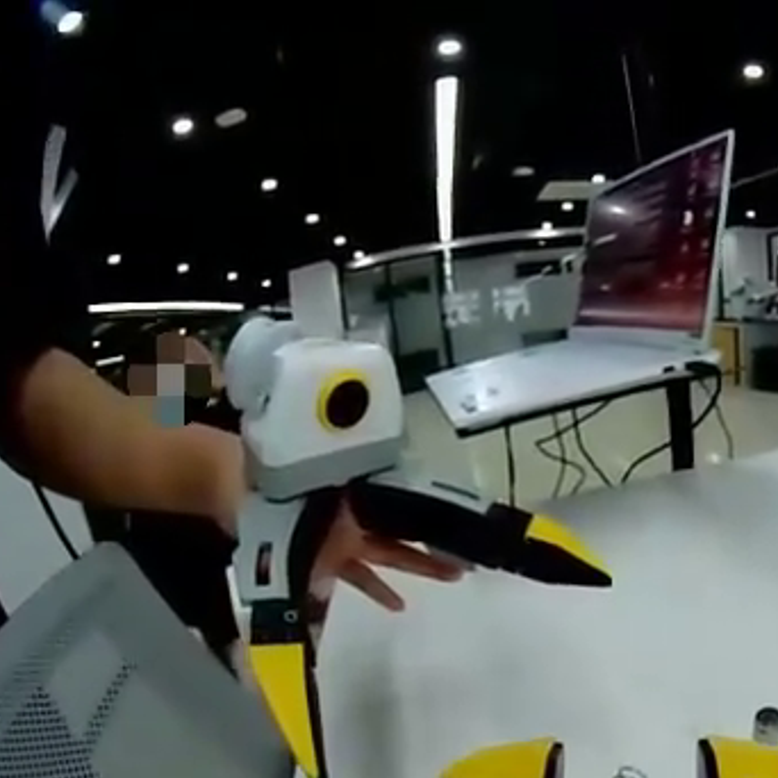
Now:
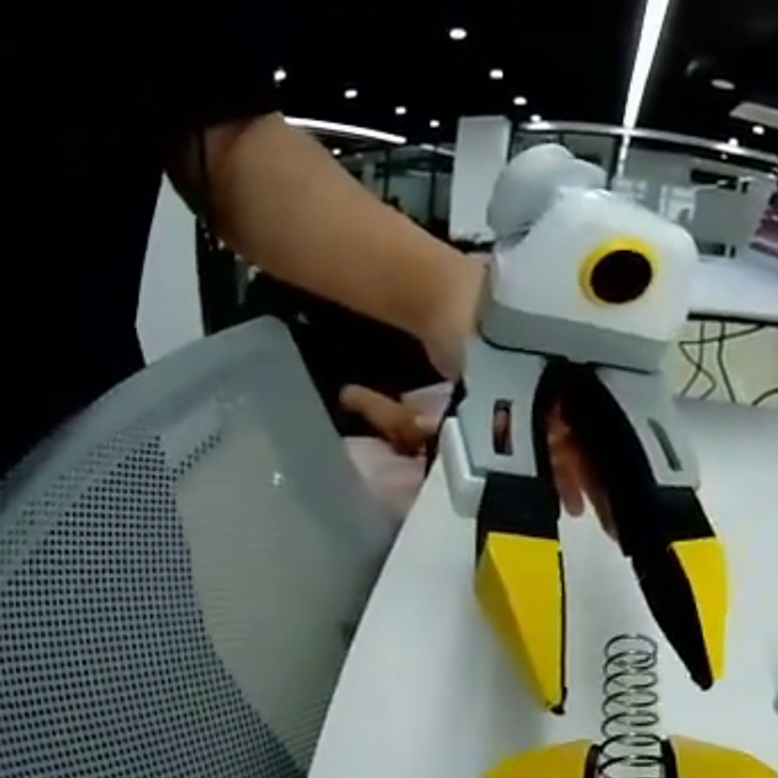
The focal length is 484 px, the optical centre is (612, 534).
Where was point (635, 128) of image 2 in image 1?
[453, 240]
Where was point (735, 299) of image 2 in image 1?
[575, 381]
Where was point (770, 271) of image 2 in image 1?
[602, 342]
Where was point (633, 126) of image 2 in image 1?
[450, 238]
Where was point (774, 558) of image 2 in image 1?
[685, 633]
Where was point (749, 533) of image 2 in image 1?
[652, 616]
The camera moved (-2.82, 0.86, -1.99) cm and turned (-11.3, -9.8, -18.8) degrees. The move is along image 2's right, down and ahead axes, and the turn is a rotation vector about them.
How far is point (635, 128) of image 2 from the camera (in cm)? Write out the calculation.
Match in image 1: (453, 240)
Lens distortion: too large to triangulate
Depth by eye: about 401.9 cm
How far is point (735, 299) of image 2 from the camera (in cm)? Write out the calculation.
Match in image 1: (575, 381)
Lens distortion: too large to triangulate
Depth by eye: about 40.5 cm
